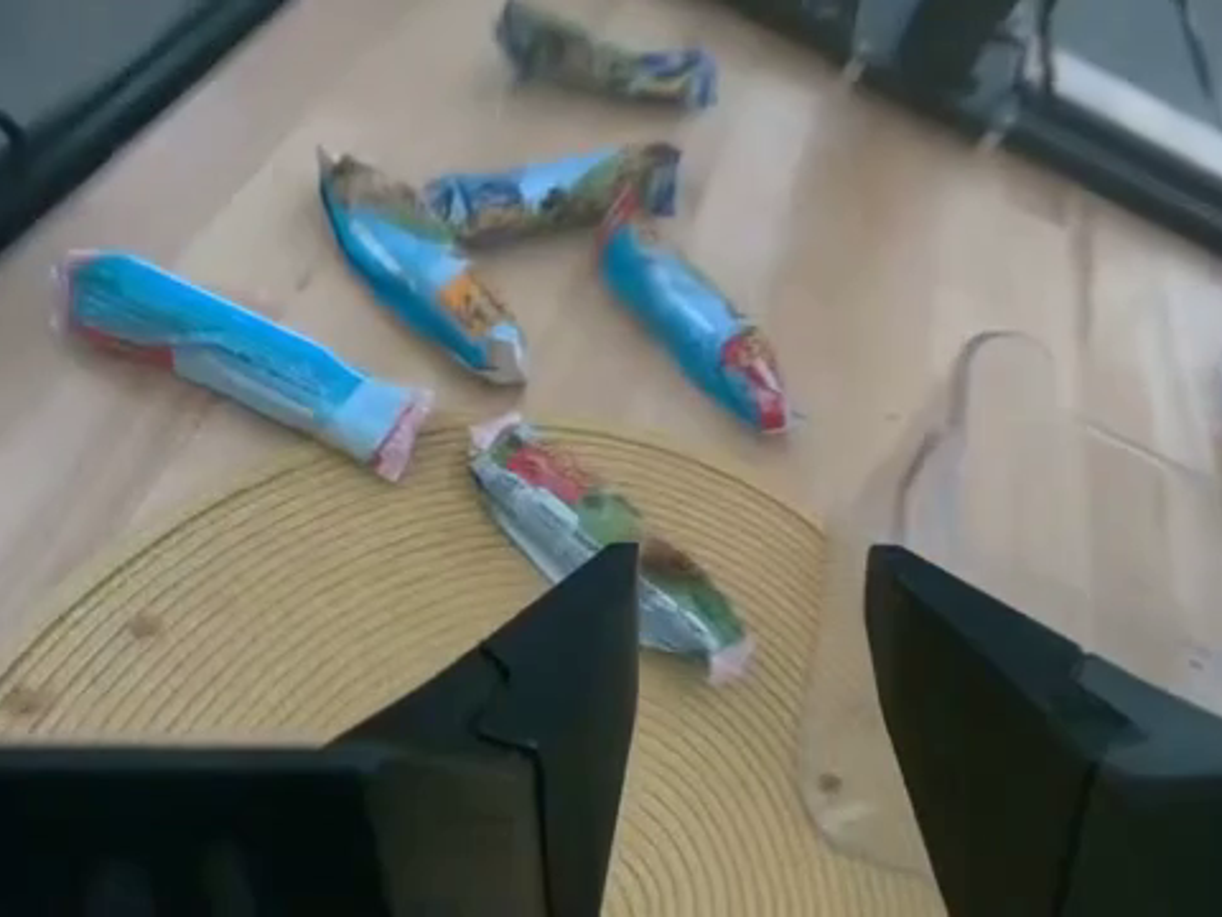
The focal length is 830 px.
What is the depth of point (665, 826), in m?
0.265
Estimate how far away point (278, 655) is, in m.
0.253
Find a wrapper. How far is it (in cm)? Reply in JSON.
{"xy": [156, 319], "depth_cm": 27.4}
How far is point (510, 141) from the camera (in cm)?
41.5
